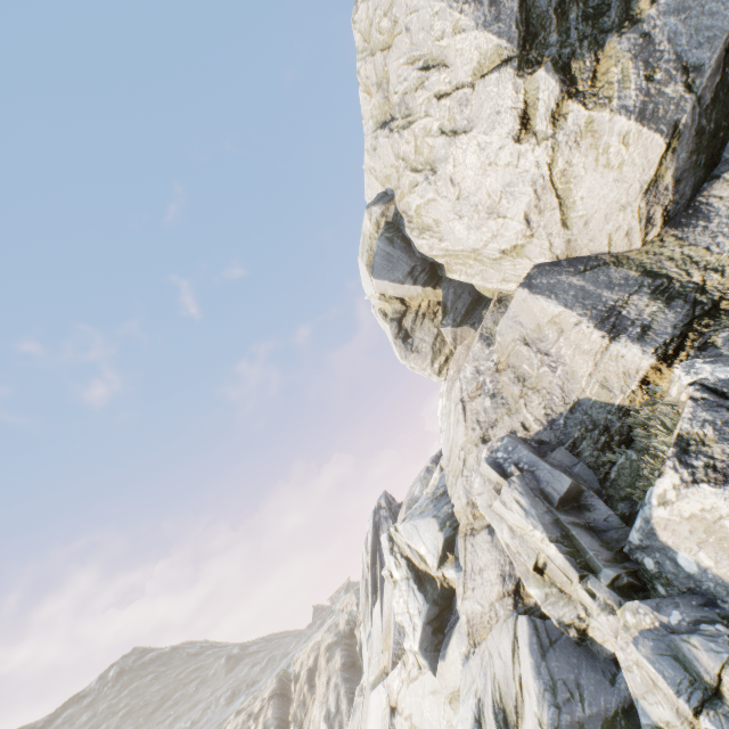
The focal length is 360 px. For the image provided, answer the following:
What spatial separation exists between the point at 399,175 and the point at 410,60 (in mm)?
3994

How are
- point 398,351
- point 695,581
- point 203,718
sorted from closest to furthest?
point 695,581
point 398,351
point 203,718

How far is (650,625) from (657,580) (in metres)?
1.00

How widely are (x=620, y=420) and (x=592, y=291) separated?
3.31 metres

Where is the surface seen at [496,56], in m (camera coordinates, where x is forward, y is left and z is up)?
(9.22, -3.33, 7.79)

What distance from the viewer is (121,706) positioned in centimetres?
7288

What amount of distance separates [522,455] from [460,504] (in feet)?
14.6

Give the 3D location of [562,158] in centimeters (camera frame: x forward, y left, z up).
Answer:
(899, -488, 507)

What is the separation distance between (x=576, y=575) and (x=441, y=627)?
7052 mm

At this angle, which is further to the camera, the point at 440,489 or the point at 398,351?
the point at 398,351

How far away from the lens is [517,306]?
1146cm

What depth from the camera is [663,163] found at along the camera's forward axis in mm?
7562

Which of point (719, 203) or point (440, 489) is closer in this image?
point (719, 203)

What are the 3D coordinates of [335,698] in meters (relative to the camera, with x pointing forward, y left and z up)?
(23.92, 1.91, -21.94)

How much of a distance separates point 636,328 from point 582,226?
11.6 ft

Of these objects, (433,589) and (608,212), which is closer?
(608,212)

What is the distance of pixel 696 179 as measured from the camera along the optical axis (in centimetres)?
777

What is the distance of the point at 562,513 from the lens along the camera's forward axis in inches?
284

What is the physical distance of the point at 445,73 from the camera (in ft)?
35.7

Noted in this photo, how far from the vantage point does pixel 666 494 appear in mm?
5934

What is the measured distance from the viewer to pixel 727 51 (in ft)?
22.6

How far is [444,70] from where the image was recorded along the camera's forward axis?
1088cm

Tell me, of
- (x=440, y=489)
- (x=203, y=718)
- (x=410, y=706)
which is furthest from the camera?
(x=203, y=718)
